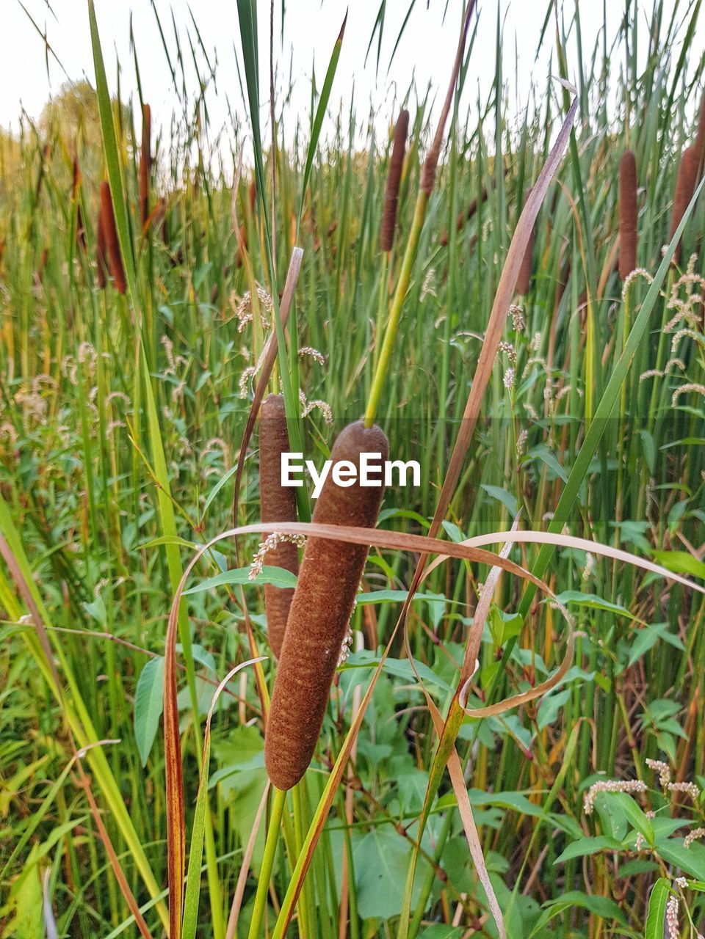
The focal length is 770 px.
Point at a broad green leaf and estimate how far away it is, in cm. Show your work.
Position in the image: (244, 579)
Edges: (183, 592), (295, 575)
Apparent size = √((295 - 183)² + (592 - 575)²) = 113 px
True size ≈ 5.6 cm
Depth = focal length × true size / apparent size = 770 × 5.6 / 113 = 38.2 cm
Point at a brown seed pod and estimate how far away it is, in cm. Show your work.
Position in the image: (321, 615)
Edges: (278, 787), (360, 421)
Apparent size = √((360 - 278)² + (787 - 421)²) = 375 px
True size ≈ 15.1 cm
Depth = focal length × true size / apparent size = 770 × 15.1 / 375 = 31.0 cm
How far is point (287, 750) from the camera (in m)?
0.34
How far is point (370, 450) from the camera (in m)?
0.29
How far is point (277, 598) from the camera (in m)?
0.40
